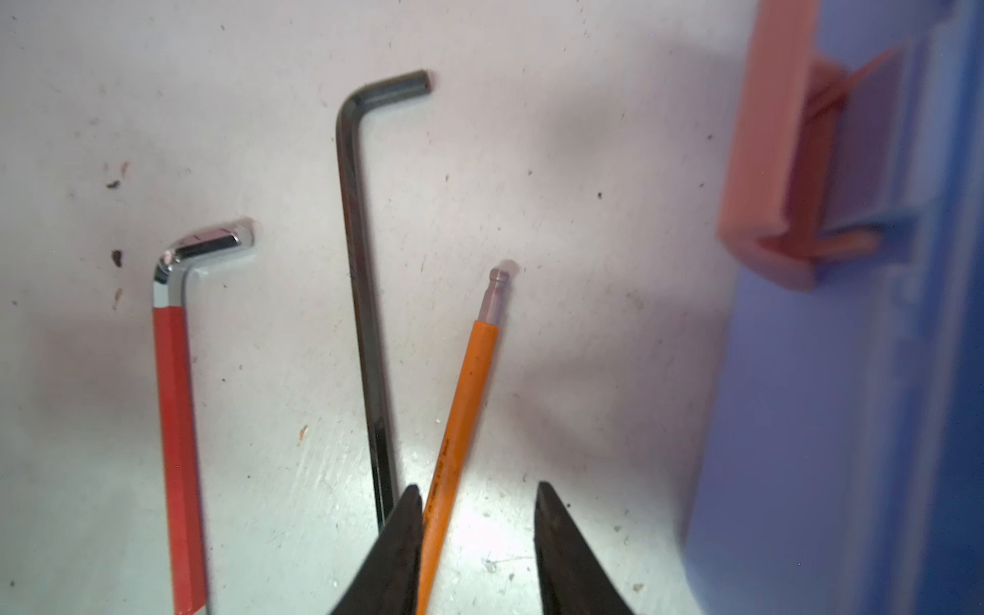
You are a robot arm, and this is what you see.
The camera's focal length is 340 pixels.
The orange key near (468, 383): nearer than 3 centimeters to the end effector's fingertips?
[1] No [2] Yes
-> [1]
